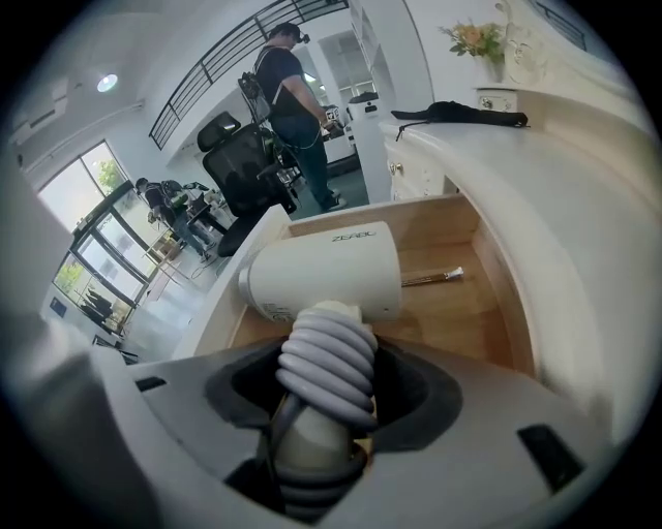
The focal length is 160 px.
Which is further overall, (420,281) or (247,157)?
(247,157)

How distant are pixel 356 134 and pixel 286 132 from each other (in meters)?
0.52

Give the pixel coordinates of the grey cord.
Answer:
(329,362)

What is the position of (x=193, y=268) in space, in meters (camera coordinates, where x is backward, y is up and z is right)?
(-2.050, -0.113, -2.229)

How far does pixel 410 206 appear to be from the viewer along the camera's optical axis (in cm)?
15.6

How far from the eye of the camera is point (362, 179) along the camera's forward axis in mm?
1900

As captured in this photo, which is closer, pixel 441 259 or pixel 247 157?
pixel 441 259

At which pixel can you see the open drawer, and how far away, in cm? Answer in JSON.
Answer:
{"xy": [467, 309], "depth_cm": 13.0}

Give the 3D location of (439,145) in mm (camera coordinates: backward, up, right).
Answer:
(-120, 121, 112)

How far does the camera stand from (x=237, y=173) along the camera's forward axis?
921 millimetres

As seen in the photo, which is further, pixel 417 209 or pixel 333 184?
pixel 333 184

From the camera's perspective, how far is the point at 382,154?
0.94 metres

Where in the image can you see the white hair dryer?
(329, 272)

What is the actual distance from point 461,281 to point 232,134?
135.1cm

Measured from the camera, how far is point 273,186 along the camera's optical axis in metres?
1.01

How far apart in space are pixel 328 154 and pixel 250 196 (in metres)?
1.57

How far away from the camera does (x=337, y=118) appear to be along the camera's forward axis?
66.37 inches

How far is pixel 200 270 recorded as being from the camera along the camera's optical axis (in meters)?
1.90

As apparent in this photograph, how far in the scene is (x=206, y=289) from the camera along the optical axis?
4.973ft

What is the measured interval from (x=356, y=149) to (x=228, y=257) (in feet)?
7.71
